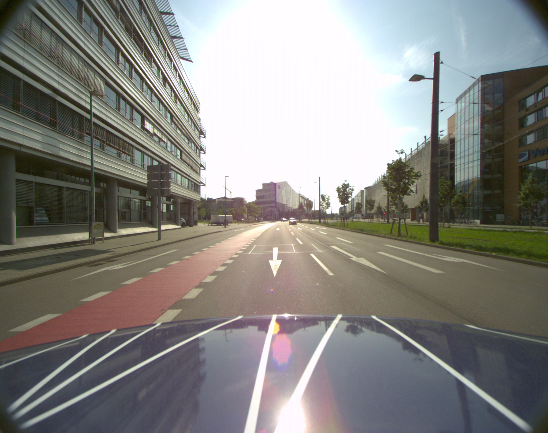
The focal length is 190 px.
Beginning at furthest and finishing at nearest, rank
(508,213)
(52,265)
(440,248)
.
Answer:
(508,213), (440,248), (52,265)

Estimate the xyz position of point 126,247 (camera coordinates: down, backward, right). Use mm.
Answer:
(1636, -11062, -8562)

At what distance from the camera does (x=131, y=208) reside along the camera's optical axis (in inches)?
681

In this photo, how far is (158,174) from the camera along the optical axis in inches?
552

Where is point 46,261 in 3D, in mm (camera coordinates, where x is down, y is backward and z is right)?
(1675, -7554, -8980)

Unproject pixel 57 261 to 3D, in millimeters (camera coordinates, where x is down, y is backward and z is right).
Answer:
(1681, -7646, -8655)

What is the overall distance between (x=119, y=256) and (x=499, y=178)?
59.9 m

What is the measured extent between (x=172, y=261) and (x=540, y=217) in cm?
5244

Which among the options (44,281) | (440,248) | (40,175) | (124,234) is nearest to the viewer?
(44,281)

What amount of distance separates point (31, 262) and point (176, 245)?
6.12m

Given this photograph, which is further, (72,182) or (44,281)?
(72,182)

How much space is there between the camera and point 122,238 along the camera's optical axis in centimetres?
1455

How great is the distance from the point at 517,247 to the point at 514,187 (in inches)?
1587

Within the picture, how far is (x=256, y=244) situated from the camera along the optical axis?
1216cm

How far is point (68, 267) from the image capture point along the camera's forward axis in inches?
265

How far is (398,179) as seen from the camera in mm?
13013

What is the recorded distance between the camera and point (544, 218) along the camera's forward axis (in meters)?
30.6

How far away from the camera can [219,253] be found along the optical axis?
30.9ft

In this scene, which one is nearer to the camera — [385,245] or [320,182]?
[385,245]

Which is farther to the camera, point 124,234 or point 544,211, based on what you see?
point 544,211

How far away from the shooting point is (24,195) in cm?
906

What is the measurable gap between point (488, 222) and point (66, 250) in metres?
63.7

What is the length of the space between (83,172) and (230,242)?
31.8ft
